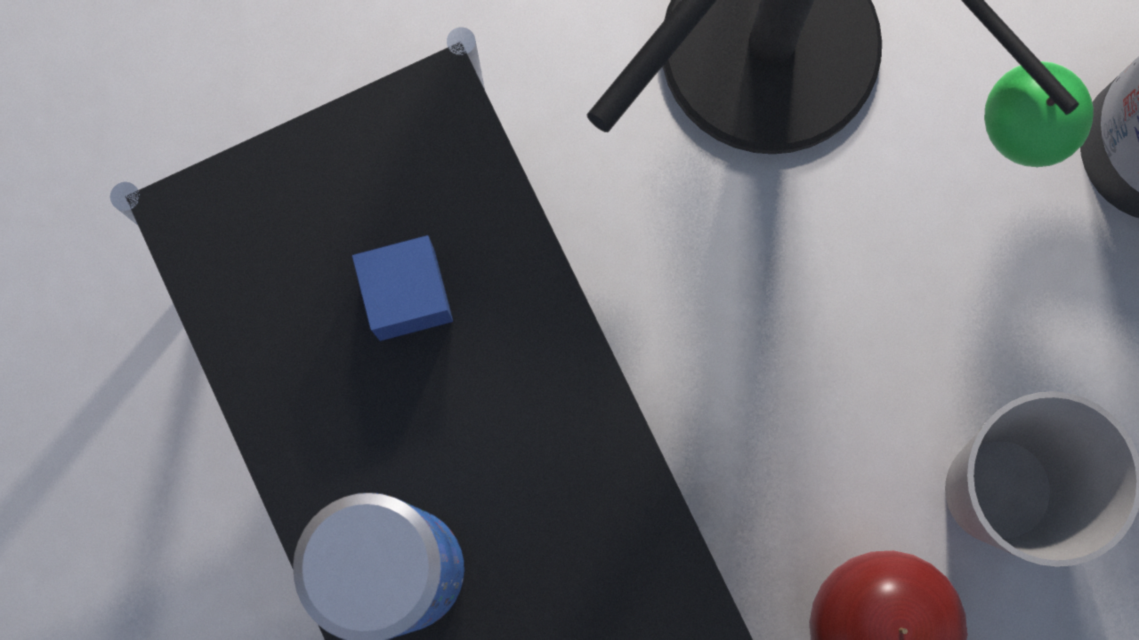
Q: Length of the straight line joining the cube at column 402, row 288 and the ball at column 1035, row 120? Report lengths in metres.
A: 0.268 metres
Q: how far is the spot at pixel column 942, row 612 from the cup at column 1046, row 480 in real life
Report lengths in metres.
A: 0.119 metres
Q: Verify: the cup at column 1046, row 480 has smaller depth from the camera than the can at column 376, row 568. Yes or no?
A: No
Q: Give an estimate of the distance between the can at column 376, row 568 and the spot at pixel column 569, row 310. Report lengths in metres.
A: 0.189 metres
